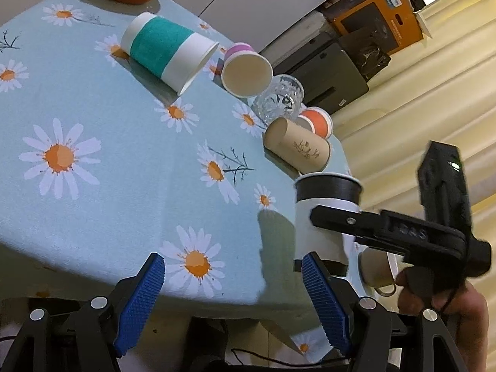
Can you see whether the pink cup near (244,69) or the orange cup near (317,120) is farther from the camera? My answer is the orange cup.
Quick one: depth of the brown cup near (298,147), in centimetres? It's roughly 31.3 centimetres from the lens.
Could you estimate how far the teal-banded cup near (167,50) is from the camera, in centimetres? Around 19.1 centimetres.
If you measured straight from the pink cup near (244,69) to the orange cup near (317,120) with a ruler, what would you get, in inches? They're about 6.7 inches apart.
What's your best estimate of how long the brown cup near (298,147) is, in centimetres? Approximately 10.6 centimetres.
